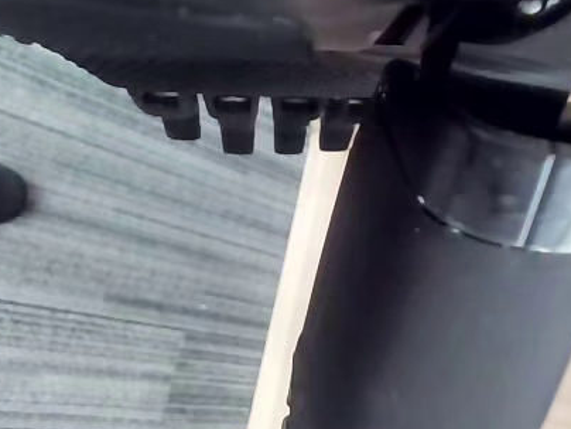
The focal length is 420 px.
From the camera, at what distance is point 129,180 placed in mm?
508

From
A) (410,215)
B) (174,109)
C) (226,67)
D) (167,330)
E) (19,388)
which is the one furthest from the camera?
(167,330)

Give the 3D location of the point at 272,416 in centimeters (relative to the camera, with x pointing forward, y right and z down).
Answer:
(54.6, -1.7, 26.0)

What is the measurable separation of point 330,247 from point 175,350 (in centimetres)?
51.3

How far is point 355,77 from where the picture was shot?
3.16 inches

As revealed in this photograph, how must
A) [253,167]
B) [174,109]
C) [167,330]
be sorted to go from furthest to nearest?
[253,167], [167,330], [174,109]

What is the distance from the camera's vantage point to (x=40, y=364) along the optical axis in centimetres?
45.3

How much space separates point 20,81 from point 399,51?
508 mm

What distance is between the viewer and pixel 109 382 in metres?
0.485

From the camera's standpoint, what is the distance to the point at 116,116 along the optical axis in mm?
506

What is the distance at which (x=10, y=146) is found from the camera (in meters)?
0.451

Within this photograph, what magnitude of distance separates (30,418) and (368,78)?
516 mm

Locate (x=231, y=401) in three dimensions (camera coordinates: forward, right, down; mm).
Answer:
(558, -71, 244)

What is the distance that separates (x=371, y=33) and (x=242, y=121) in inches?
3.37

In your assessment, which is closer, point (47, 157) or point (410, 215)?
point (410, 215)

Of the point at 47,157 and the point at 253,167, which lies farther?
the point at 253,167

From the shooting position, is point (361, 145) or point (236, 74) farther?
point (236, 74)

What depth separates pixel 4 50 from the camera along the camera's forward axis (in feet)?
1.485

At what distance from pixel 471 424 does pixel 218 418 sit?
564 millimetres

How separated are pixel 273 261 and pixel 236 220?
0.081m

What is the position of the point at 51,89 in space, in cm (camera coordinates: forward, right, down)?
(47.3, -25.5, -13.6)

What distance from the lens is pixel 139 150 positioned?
0.517 meters

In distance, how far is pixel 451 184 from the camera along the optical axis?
0.139 ft
